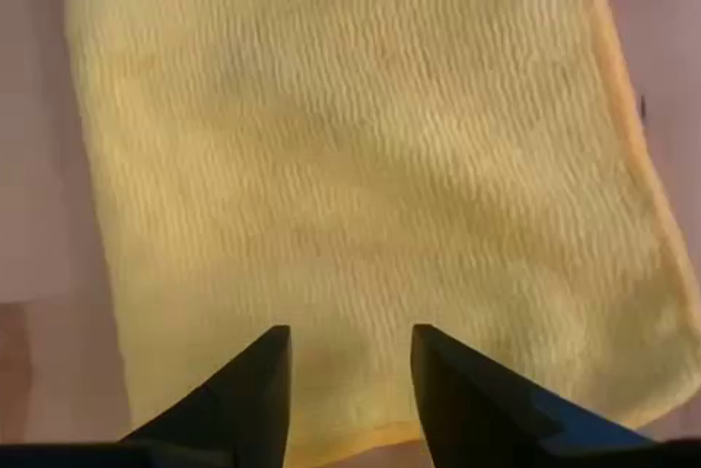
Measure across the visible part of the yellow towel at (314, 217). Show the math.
True span ≈ 13.4 cm
Endpoints: (105, 245), (653, 172)
Apparent span = √((653 − 105)² + (245 − 172)²) = 553 px
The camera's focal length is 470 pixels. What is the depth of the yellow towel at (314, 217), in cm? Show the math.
Depth = focal length × true span / apparent span = 470 × 13.4 / 553 = 11.4 cm
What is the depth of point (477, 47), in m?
0.112
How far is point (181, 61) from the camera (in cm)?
12.2
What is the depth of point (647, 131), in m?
0.110
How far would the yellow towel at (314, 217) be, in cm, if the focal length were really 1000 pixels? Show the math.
Depth = focal length × true span / apparent span = 1000 × 13.4 / 553 = 24.2 cm
